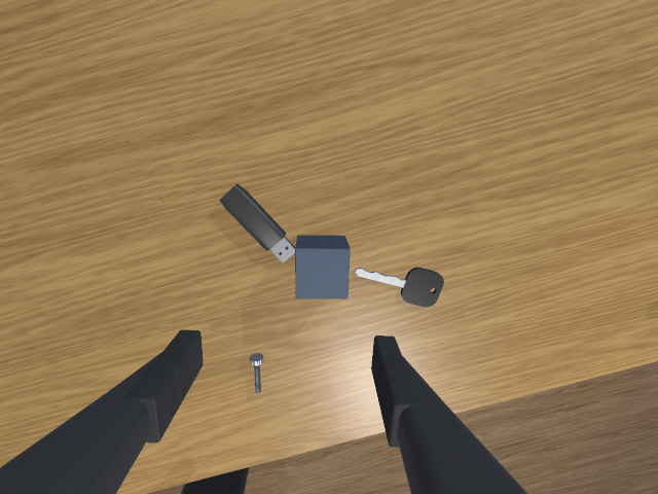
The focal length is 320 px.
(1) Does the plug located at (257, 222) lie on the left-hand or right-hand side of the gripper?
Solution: left
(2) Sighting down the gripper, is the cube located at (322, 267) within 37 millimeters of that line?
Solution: yes
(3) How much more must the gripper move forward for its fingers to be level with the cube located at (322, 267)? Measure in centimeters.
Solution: 6.0
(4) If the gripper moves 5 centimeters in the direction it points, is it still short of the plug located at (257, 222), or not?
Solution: yes
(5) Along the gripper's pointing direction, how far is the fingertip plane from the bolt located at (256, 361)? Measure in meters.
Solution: 0.079
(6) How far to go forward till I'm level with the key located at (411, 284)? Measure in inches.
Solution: 3.5
